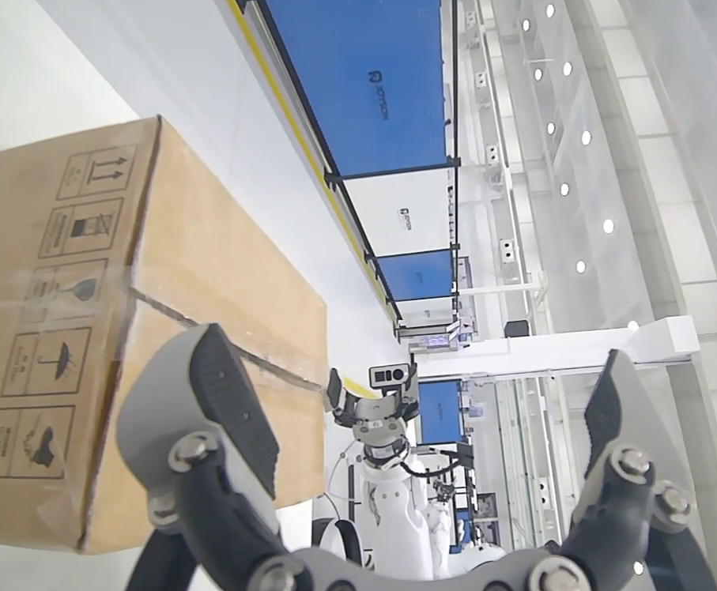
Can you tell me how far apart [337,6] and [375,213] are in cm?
186.4

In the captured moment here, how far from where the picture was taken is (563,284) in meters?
6.650

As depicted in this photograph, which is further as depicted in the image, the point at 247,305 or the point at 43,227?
the point at 247,305

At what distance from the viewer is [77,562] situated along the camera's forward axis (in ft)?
1.031

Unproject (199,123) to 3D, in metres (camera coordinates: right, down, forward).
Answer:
(-0.661, -0.718, 1.748)

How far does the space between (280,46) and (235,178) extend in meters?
1.008

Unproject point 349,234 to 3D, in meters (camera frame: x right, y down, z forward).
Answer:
(-0.077, -0.623, 3.996)

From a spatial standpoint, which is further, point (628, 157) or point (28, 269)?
point (628, 157)

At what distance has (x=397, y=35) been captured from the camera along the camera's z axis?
90.66 inches

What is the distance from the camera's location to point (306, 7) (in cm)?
221.8

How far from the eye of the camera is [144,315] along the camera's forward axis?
0.721 feet

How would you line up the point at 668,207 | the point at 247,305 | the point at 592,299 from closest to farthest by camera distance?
the point at 247,305
the point at 668,207
the point at 592,299

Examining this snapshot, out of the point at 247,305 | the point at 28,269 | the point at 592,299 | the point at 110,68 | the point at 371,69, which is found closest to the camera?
the point at 28,269

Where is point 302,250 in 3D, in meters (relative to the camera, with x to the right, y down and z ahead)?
(-0.384, -0.311, 2.784)

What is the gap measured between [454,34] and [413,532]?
267.1 centimetres

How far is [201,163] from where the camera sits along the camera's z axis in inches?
11.40

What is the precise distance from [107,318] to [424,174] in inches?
132.72

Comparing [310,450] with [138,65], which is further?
[138,65]

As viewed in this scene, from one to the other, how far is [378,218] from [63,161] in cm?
376.3

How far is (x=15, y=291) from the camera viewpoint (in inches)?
8.83

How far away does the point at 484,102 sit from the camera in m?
7.028

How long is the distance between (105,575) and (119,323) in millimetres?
286

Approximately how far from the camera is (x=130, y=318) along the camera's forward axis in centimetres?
21.1
